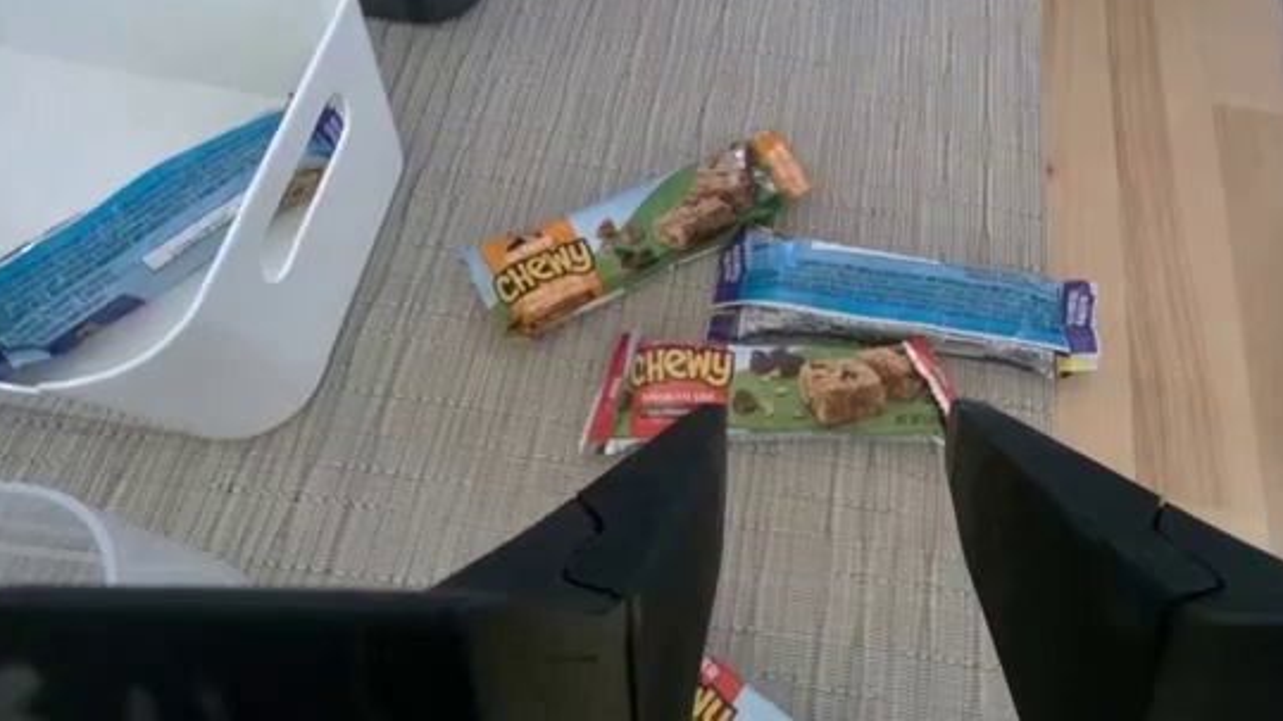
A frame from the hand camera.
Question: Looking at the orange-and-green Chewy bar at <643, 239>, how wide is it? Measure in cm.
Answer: 2.8 cm

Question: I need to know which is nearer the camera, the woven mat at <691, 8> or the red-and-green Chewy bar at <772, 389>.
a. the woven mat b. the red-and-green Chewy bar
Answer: b. the red-and-green Chewy bar

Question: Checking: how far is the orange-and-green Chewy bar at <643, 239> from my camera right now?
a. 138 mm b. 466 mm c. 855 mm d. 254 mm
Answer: d. 254 mm

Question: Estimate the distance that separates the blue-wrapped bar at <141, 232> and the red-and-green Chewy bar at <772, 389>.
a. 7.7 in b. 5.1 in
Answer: a. 7.7 in

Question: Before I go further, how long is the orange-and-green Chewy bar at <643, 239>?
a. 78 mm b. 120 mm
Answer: b. 120 mm

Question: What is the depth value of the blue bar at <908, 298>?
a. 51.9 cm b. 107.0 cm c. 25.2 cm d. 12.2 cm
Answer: c. 25.2 cm

